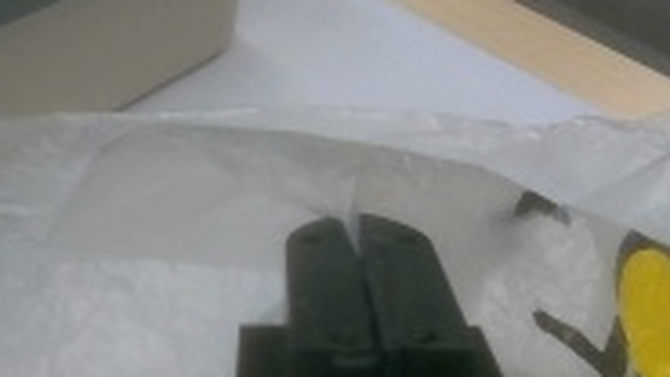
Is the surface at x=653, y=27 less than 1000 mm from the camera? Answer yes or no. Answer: No
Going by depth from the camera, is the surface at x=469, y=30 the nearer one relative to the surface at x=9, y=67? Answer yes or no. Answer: No
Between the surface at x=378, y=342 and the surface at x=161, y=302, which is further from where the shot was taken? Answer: The surface at x=161, y=302
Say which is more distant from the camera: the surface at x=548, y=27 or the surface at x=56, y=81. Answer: The surface at x=548, y=27
